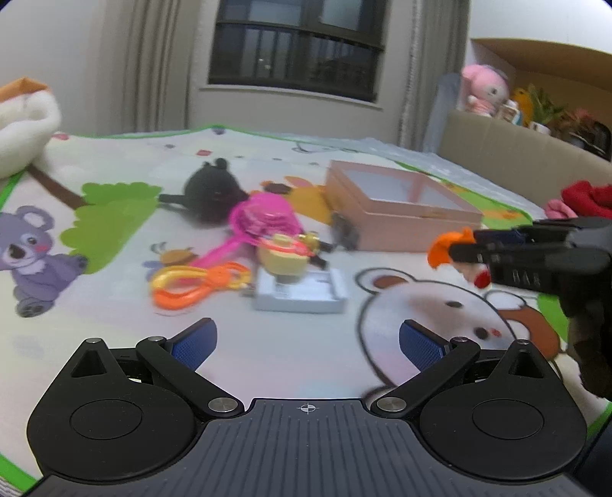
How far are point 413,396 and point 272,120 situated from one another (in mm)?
2239

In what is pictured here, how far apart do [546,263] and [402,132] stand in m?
2.449

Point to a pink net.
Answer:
[264,218]

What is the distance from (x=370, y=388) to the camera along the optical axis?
0.173m

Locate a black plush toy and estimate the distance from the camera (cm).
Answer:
(214,191), 33.0 cm

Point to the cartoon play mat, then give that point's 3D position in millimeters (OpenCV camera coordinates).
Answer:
(126, 306), at (-153, 46, 204)

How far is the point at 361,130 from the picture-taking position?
7.345ft

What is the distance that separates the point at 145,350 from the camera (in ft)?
0.262

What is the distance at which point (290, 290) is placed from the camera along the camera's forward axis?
0.252 metres

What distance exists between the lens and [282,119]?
2.038m

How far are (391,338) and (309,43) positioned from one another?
7.779 feet

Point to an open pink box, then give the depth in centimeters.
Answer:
[398, 207], 33.3 centimeters

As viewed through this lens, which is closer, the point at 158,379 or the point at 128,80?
the point at 158,379

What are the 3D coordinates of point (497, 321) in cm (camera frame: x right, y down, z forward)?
(20.0, 7.4, 24.9)

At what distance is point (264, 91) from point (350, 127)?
76.3 centimetres

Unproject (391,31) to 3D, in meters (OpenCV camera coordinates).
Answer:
(0.707, -1.874, 1.816)

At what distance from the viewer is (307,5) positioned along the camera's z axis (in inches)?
64.79

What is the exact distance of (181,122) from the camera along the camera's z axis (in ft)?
5.629

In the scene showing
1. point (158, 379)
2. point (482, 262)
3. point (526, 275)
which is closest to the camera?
point (158, 379)

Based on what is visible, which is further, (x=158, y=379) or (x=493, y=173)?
(x=493, y=173)

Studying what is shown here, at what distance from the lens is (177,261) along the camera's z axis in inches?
10.84

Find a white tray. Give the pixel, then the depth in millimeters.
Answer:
(302, 294), 250 millimeters
